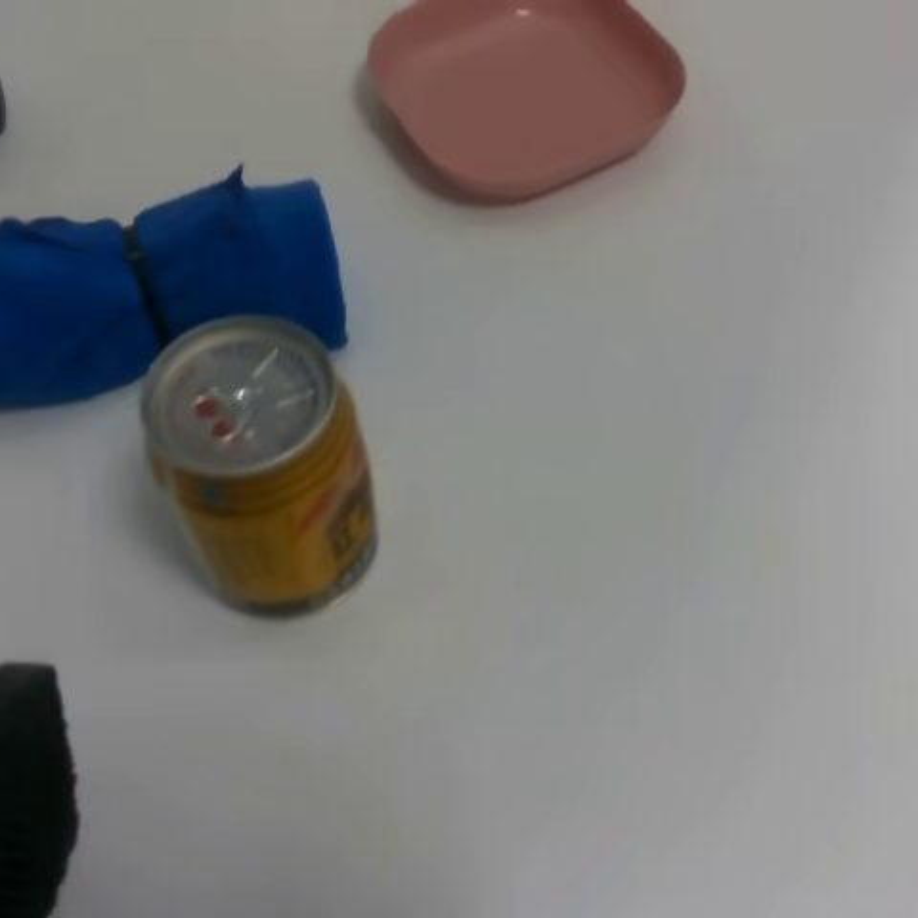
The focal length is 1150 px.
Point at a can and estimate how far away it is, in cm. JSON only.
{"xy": [262, 467], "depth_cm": 34.4}
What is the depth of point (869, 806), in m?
0.371
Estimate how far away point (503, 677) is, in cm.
39.7
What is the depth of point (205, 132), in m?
0.562
